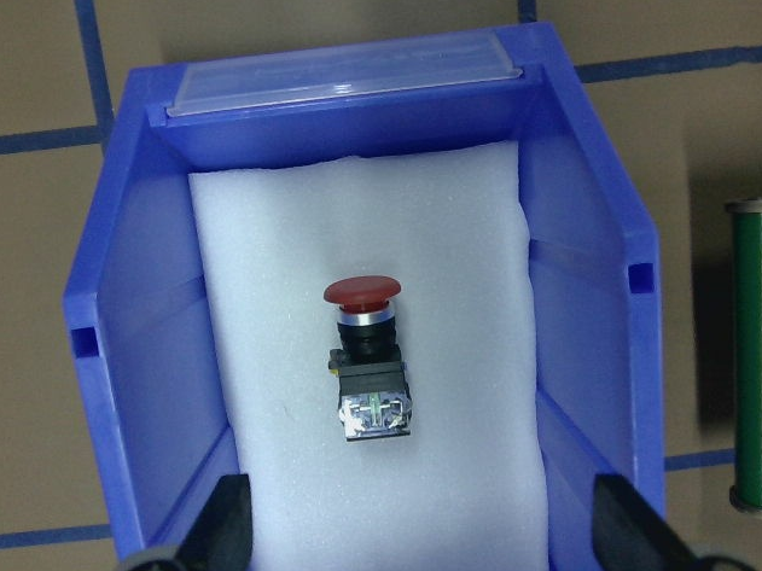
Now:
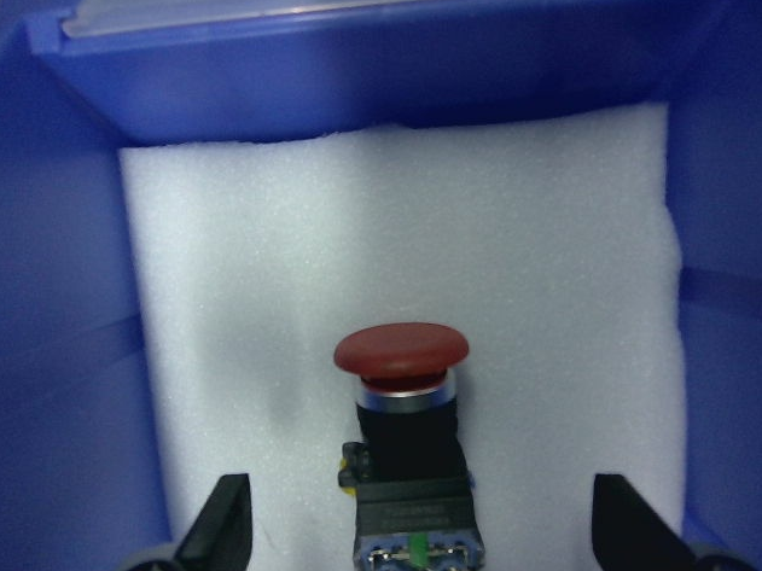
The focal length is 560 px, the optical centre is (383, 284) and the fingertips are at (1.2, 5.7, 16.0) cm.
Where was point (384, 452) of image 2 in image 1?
[354, 349]
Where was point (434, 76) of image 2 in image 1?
[377, 131]
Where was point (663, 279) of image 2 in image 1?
[518, 246]
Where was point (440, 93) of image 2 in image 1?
[382, 139]
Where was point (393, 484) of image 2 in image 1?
[359, 366]
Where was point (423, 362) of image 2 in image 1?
[373, 295]
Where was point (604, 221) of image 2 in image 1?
[482, 212]
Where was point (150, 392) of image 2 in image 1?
[211, 324]
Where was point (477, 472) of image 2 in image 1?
[411, 365]
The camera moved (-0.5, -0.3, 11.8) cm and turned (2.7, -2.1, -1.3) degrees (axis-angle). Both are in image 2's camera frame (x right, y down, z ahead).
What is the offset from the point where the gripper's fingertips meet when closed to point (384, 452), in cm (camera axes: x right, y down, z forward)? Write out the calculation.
In image 1: (354, 349)
Lens distortion: small
Without the rotation = (354, 349) rotated by (-2.7, 2.1, 1.3) degrees = (373, 375)
Disparity in y = 375 - 452 = -77 px
Pixels from centre = 375 - 284 = 91 px
Depth = (focal length · move down - pixels from centre · move ahead) / disparity = (560 · (-0.3) - 91 · 11.8) / (-77) = (-168 - 1073.8) / (-77) = -1241.8 / (-77) = 16.1 cm
Right of the camera = (x - centre x) · depth / focal length = (384 - 383) · 16.1 / 560 = 0.0 cm
Down from the camera = (y - centre y) · depth / focal length = (452 - 284) · 16.1 / 560 = 4.8 cm
From the fingertips = (right, down, depth) - fingertips = (0.0, 4.8, 16.1) - (1.2, 5.7, 16.0) = (-1.2, -0.9, 0.1) cm
Between the fingers? yes
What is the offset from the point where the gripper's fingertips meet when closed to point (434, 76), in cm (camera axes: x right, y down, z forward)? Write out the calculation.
In image 1: (377, 131)
Lens distortion: small
Without the rotation = (377, 131) rotated by (-2.7, 2.1, 1.3) degrees = (401, 159)
Disparity in y = 159 - 76 = 83 px
Pixels from centre = 159 - 284 = -125 px
Depth = (focal length · move down - pixels from centre · move ahead) / disparity = (560 · (-0.3) - (-125) · 11.8) / 83 = (-168 - (-1475)) / 83 = 1307 / 83 = 15.7 cm
Right of the camera = (x - centre x) · depth / focal length = (434 - 383) · 15.7 / 560 = 1.4 cm
Down from the camera = (y - centre y) · depth / focal length = (76 - 284) · 15.7 / 560 = -5.8 cm
From the fingertips = (right, down, depth) - fingertips = (1.4, -5.8, 15.7) - (1.2, 5.7, 16.0) = (0.2, -11.5, -0.3) cm
Between the fingers? no
